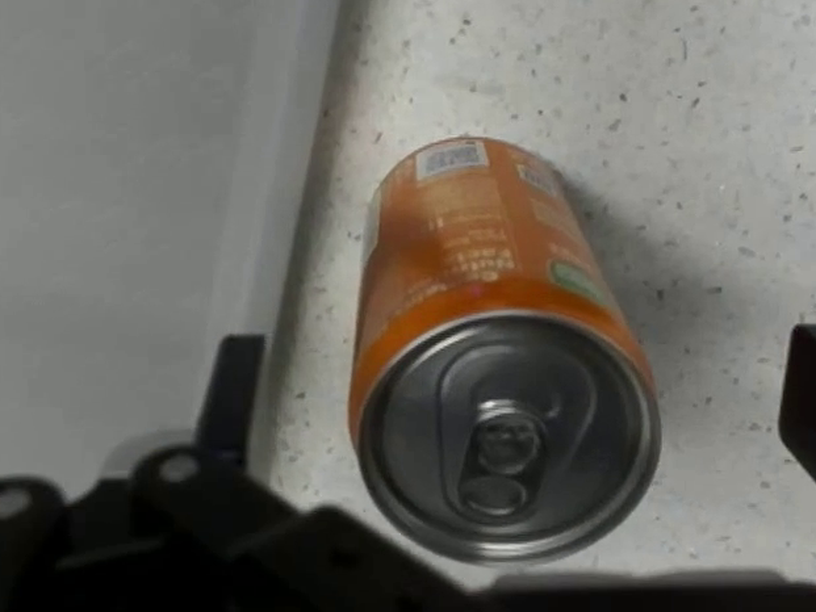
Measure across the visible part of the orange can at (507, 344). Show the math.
True size ≈ 5.2 cm
Edge pixels: (350, 420), (611, 295)
Size in pixels = sqrt((611 - 350)^2 + (420 - 295)^2) = 289 px
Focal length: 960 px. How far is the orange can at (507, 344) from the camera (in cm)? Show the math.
Distance = focal length * true size / size in pixels = 960 * 5.2 / 289 = 17.3 cm
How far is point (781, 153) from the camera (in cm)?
25.3
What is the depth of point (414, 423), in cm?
17.3
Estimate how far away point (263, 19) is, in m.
0.242
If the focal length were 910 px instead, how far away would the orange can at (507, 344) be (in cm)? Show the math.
Distance = focal length * true size / size in pixels = 910 * 5.2 / 289 = 16.4 cm
